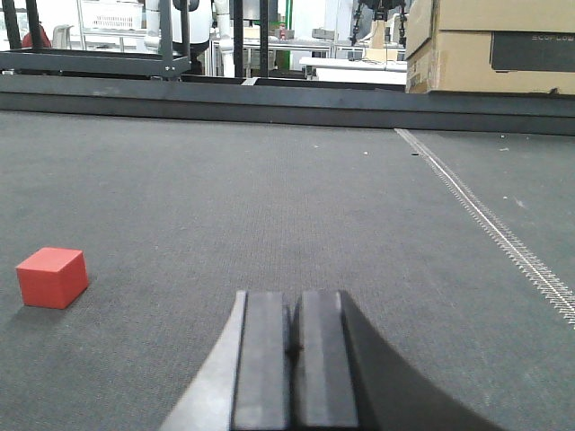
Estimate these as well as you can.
What's the camera's distance to pixel column 162, row 381? 11.3 in
Between the mat at column 269, row 197 and pixel column 104, row 268, what's closest to the camera? pixel column 104, row 268
What distance is pixel column 44, row 176 from the camera at? 24.6 in
quick check: pixel column 281, row 391 or pixel column 464, row 285 closer to cam? pixel column 281, row 391
depth of pixel column 77, row 278 14.4 in
Is pixel column 269, row 268 in excess of 40 in from the lens? no
